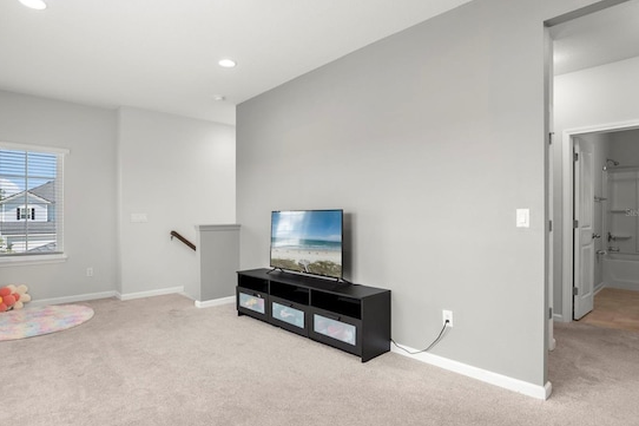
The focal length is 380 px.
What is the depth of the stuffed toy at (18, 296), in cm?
452.0
